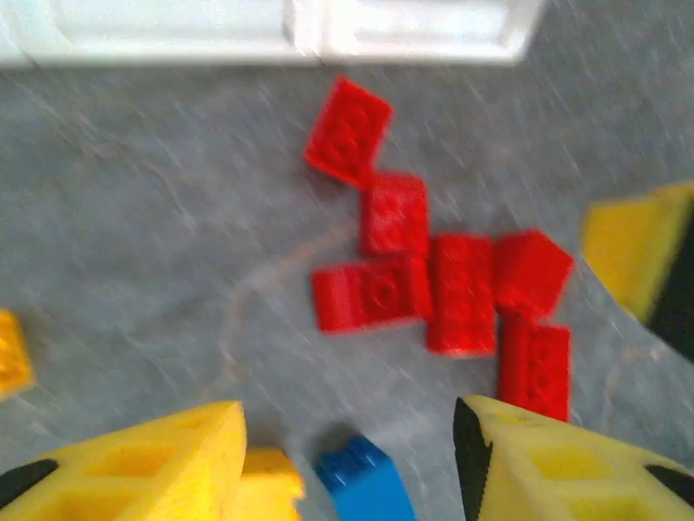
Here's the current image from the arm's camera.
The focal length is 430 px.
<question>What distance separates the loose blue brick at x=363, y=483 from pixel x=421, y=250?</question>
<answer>roughly 11.3 cm</answer>
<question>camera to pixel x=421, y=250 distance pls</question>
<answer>That's 21.8 cm.</answer>
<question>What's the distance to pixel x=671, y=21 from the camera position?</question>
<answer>Looks like 32.8 cm.</answer>
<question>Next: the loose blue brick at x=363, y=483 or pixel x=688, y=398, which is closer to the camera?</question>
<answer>The loose blue brick at x=363, y=483 is nearer.</answer>
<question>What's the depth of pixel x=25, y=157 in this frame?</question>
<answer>Depth: 18.7 cm.</answer>
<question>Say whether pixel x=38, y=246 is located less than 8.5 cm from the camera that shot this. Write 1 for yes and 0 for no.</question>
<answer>0</answer>
